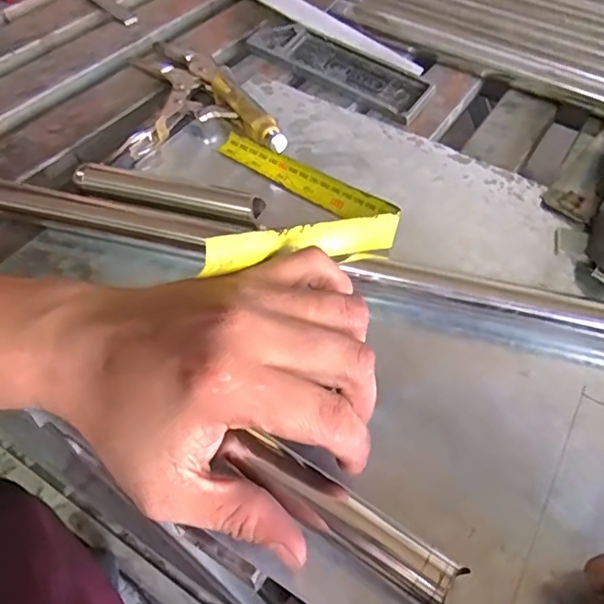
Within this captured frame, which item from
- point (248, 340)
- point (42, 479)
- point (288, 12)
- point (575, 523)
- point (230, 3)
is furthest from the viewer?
point (42, 479)

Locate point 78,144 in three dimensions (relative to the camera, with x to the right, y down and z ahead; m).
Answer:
(-0.179, -0.126, 0.435)

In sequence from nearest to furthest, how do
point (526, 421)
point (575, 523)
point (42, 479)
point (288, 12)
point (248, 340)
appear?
point (248, 340) → point (575, 523) → point (526, 421) → point (288, 12) → point (42, 479)

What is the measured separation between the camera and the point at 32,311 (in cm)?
25.2

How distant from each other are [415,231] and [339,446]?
0.201 m

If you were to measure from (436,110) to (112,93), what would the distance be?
0.286 m

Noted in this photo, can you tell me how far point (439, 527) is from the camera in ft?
0.864

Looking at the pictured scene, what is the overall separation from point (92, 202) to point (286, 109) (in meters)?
0.190

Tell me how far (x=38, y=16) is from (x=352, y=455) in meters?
0.552

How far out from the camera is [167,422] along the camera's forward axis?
0.216m

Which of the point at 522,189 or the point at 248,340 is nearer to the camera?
the point at 248,340

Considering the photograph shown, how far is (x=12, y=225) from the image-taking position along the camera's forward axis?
0.368 metres

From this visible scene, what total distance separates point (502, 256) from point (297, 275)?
0.183m

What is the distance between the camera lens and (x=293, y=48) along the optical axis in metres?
0.505

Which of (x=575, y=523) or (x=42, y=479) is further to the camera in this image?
(x=42, y=479)

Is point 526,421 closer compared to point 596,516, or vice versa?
point 596,516

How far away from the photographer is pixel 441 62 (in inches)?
20.88

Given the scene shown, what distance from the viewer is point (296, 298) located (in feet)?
0.790

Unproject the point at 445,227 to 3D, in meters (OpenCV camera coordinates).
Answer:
(0.101, -0.053, 0.384)

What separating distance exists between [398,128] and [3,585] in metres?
0.549

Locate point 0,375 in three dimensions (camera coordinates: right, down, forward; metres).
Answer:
(-0.136, 0.033, 0.245)

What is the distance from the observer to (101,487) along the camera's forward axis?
0.988 metres

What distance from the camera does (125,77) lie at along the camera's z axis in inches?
19.41
